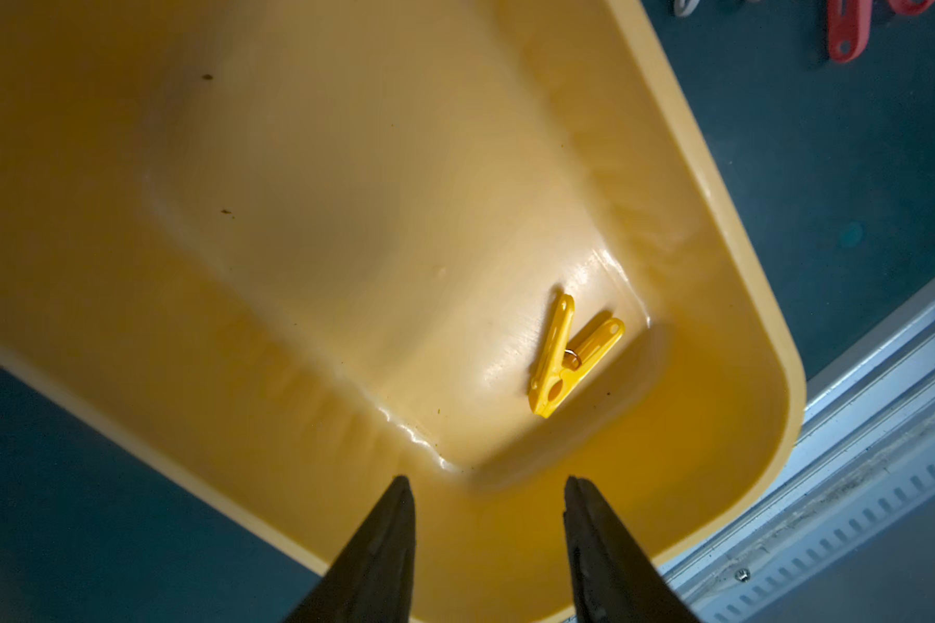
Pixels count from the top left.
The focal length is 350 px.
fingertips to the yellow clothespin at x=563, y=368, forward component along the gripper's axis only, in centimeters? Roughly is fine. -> About 7 centimeters
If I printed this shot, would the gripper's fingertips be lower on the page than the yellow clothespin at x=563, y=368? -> Yes
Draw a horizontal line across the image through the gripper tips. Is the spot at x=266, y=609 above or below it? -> Below
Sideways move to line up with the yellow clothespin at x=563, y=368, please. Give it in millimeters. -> Right by 31 millimeters
